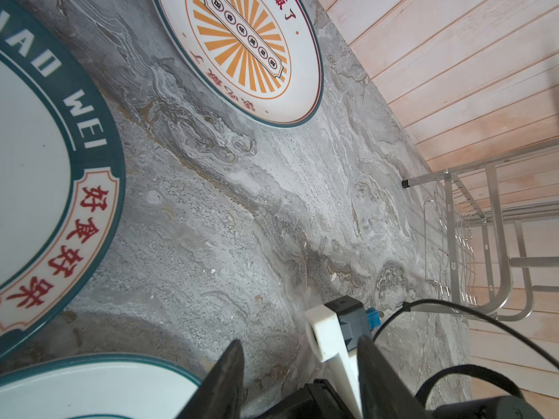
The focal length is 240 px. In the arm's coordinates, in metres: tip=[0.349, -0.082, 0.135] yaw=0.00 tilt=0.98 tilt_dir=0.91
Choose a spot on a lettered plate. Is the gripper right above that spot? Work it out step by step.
Lettered plate: at (47, 152)
Where the gripper would land: (190, 318)
Gap right in the picture ≈ -0.093 m
Gap up in the picture ≈ 0.094 m
Picture right, in the arm's axes = (cos(yaw), sin(yaw)) = (cos(0.00), sin(0.00)) = (1.000, 0.000)
Picture up, in the arm's axes = (-sin(yaw), cos(yaw)) = (0.000, 1.000)
Move = gap right × picture right + gap up × picture up = -0.093 × (1.000, 0.000) + 0.094 × (0.000, 1.000) = (-0.093, 0.094) m
Goal = tip + move = (0.349, -0.082) + (-0.093, 0.094) = (0.256, 0.012) m
Distance to move = √((-0.093)² + 0.094²) = 0.132 m
Lined up (within 0.02 m)? 0.132 ≥ 0.02, so no
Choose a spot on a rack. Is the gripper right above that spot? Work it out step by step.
Rack: at (455, 284)
Where the gripper would land: (190, 318)
Gap right in the picture ≈ 0.380 m
Gap up in the picture ≈ 0.019 m
Picture right, in the arm's axes = (cos(yaw), sin(yaw)) = (cos(0.00), sin(0.00)) = (1.000, 0.000)
Picture up, in the arm's axes = (-sin(yaw), cos(yaw)) = (0.000, 1.000)
Move = gap right × picture right + gap up × picture up = 0.380 × (1.000, 0.000) + 0.019 × (0.000, 1.000) = (0.380, 0.019) m
Goal = tip + move = (0.349, -0.082) + (0.380, 0.019) = (0.729, -0.063) m
Distance to move = √(0.380² + 0.019²) = 0.380 m
Lined up (within 0.02 m)? 0.380 ≥ 0.02, so no
